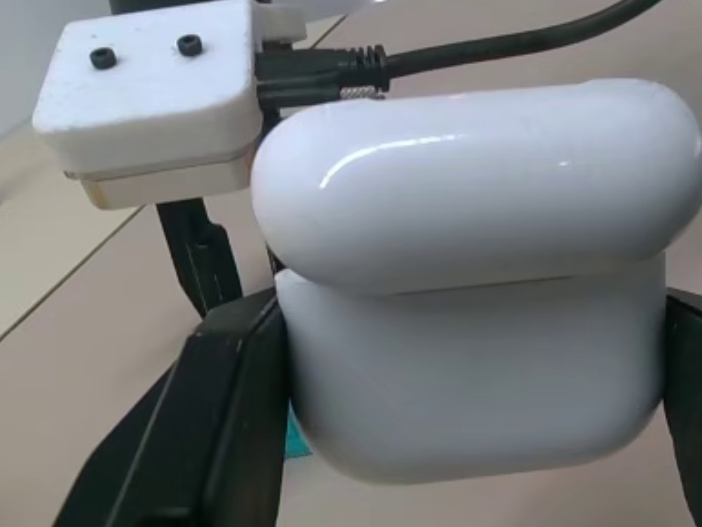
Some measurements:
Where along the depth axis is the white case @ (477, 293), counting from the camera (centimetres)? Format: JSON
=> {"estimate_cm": 8.4}
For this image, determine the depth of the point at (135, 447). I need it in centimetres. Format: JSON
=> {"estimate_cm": 6.7}
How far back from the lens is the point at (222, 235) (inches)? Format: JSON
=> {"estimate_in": 10.5}
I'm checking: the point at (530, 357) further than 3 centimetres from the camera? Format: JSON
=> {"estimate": true}
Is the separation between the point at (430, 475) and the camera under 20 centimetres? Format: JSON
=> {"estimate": true}
